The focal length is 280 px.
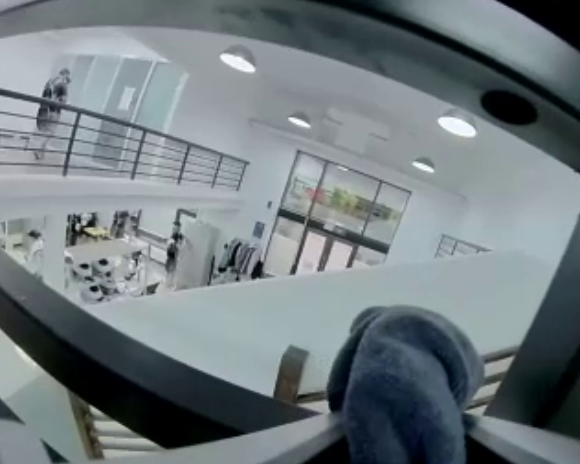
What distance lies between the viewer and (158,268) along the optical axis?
7897 mm

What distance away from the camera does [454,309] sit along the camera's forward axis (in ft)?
4.451

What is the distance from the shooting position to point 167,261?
795.9 centimetres

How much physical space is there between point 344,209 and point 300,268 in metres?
2.187

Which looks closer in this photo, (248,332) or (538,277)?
(538,277)

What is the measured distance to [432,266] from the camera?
4.616 ft

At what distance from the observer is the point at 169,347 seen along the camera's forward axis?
80.08 inches

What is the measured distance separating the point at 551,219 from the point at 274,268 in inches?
295.42

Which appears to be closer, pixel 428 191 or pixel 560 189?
pixel 560 189

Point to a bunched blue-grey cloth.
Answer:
[404,386]

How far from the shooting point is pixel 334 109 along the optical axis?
590.3 centimetres

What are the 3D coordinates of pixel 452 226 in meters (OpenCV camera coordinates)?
(4.405, -0.267, 6.814)

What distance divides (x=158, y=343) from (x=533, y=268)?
8.651 feet

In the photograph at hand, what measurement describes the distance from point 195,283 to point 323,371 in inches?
304.07

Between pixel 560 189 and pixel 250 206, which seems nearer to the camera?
pixel 560 189

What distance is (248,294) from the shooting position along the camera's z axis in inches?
70.22

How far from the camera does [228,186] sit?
8.218 meters

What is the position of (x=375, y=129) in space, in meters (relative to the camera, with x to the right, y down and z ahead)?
(1.667, -2.231, 5.670)
